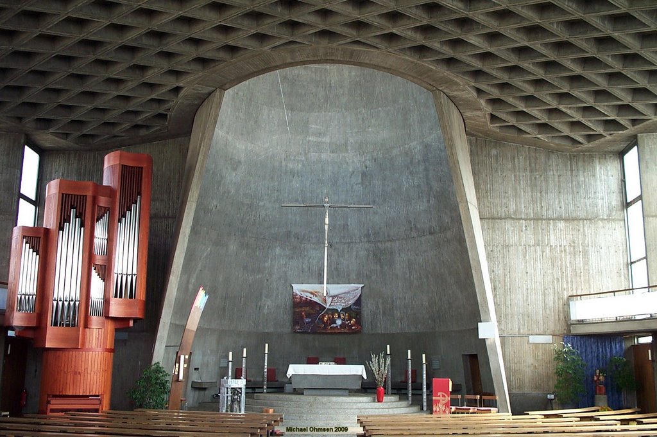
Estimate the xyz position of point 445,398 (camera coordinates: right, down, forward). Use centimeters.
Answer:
(243, 372, 1352)

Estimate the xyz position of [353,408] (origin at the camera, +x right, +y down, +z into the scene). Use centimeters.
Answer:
(54, 415, 1425)

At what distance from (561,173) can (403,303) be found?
5650 millimetres

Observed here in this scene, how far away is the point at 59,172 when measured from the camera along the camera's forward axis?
57.7 ft

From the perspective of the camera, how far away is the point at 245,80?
49.9ft

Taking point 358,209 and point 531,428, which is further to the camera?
point 358,209

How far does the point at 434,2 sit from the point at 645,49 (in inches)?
169

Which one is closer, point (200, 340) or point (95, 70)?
point (95, 70)

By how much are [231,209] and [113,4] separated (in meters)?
7.10

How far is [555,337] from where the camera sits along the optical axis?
16734mm

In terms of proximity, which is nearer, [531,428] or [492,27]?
[531,428]

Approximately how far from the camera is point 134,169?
14.8 meters

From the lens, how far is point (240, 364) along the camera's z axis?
60.2 ft

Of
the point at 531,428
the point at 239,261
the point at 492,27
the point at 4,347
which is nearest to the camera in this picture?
the point at 531,428

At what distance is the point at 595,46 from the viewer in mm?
12914

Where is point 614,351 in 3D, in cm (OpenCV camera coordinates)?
(732, 340, 1662)

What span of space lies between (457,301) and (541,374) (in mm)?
2793

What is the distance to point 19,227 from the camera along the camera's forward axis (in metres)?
13.6

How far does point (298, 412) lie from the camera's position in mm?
14141

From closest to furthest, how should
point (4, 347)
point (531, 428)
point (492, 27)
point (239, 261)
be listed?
point (531, 428)
point (492, 27)
point (4, 347)
point (239, 261)

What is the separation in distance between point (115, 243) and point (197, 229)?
2553 millimetres

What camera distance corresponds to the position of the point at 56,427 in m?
8.36

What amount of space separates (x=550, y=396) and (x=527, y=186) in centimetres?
548
